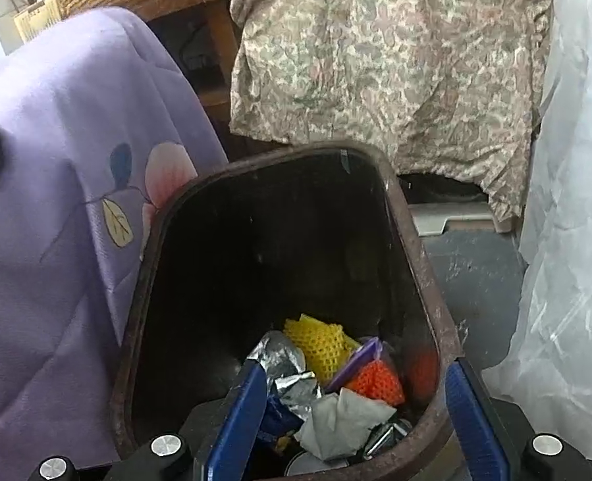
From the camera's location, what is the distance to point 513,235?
0.867 meters

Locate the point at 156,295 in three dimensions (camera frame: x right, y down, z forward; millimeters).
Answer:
(-108, 41, 296)

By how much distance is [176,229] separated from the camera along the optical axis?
0.357 metres

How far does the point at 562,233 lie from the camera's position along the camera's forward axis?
1.246 ft

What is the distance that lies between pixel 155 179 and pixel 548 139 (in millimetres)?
499

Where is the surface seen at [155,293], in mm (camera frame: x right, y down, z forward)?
(-108, 39, 295)

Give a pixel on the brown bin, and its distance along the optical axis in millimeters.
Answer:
(425, 293), 218 millimeters

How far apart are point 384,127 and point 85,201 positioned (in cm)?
60.6

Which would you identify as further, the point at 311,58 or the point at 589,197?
the point at 311,58

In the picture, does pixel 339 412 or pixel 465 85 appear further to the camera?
pixel 465 85

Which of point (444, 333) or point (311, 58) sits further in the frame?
point (311, 58)

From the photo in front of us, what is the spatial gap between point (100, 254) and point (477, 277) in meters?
0.808

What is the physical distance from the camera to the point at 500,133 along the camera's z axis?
2.244ft

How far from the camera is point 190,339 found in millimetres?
331

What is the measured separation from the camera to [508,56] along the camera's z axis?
59.3 cm

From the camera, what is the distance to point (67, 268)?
0.717ft

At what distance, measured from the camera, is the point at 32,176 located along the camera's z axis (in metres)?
0.192

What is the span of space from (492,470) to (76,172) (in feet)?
0.800
